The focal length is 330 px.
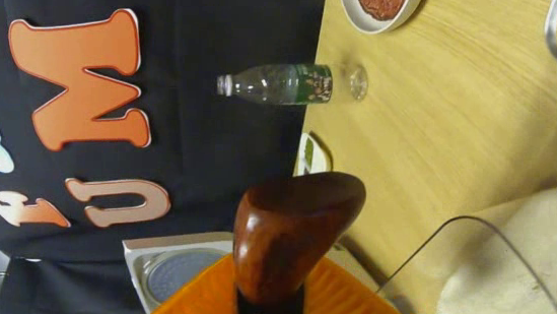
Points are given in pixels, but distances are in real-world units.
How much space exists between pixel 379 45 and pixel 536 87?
0.861 feet

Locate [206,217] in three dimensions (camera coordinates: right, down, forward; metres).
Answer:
(-0.228, 0.229, 1.026)

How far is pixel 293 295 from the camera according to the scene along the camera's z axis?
4.10 inches

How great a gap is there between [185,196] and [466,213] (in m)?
0.781

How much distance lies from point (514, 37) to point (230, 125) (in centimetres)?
64.1

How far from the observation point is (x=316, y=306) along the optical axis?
10.1 centimetres

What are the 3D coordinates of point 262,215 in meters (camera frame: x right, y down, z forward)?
(-0.004, 0.018, 0.087)

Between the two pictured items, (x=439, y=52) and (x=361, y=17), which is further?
(x=361, y=17)

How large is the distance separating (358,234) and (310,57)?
1.383 feet

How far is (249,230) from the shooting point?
0.295 ft

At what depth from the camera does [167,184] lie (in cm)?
86.8

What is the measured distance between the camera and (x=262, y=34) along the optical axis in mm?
601

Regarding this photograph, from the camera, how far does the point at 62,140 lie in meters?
0.674

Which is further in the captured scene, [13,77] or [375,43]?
[13,77]

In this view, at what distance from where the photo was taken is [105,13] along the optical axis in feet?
1.603

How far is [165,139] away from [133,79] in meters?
0.195

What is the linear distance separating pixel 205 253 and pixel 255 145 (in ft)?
1.269

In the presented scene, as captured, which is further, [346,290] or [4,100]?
[4,100]

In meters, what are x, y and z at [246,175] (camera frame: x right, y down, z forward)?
(-0.090, 0.059, 0.908)

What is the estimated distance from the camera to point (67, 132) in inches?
26.04

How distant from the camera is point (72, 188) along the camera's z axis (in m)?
0.799

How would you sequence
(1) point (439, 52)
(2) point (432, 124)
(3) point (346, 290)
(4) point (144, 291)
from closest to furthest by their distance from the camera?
(3) point (346, 290), (1) point (439, 52), (2) point (432, 124), (4) point (144, 291)

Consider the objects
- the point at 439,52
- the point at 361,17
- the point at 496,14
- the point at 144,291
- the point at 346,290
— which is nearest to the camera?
the point at 346,290
